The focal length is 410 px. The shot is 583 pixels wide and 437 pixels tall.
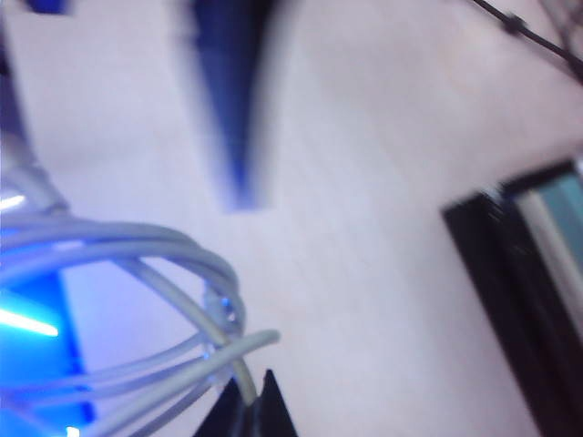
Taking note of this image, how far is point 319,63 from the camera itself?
41.8 cm

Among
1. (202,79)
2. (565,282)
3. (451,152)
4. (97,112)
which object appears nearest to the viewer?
(202,79)

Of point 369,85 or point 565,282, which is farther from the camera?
point 369,85

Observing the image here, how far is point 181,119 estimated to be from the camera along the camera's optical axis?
0.383m

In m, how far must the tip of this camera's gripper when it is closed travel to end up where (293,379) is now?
0.252

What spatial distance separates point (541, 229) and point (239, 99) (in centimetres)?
29.4

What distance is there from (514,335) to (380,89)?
0.840ft

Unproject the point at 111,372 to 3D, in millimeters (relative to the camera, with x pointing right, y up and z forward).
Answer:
(-140, -117, 314)

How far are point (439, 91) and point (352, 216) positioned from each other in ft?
0.546

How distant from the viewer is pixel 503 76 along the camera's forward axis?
1.443 ft

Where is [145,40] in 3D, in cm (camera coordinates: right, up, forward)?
(-14.6, 17.1, 40.2)

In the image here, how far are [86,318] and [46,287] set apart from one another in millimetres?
42

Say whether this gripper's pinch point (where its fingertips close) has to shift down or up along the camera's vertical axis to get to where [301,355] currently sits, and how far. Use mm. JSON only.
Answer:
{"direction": "down", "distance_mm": 75}

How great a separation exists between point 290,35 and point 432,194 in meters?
0.215

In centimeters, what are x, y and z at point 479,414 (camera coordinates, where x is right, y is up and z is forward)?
(14.9, -16.1, 34.0)

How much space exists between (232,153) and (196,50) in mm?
38

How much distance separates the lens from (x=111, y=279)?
0.334m

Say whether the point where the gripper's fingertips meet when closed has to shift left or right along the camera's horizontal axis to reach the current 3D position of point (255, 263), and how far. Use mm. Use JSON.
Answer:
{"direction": "left", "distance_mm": 26}

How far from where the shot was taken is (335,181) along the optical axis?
0.383 meters

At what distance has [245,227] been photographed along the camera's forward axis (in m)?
0.361

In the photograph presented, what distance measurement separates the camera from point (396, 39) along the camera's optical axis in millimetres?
438

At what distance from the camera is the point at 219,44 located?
0.118 meters

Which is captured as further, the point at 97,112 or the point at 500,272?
the point at 97,112

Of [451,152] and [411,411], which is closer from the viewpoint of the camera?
[411,411]

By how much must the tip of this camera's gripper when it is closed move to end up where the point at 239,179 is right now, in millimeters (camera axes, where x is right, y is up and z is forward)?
(-8, 48, 27)

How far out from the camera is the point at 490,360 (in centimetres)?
35.3

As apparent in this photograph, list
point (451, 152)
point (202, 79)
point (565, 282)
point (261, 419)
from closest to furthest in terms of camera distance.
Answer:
point (261, 419) → point (202, 79) → point (565, 282) → point (451, 152)
